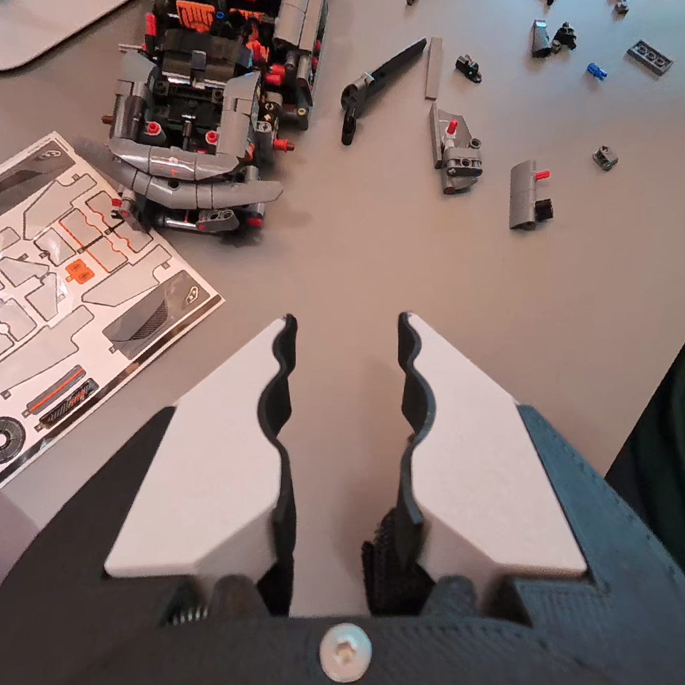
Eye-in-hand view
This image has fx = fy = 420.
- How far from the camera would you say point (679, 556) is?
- Approx. 23 cm
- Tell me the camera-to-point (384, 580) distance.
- Approx. 19 cm
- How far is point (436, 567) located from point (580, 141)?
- Approx. 33 cm
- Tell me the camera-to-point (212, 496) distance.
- Approx. 7 cm
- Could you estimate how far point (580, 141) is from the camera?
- Approx. 30 cm
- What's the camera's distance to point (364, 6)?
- Approx. 33 cm
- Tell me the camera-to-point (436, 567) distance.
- Approx. 7 cm
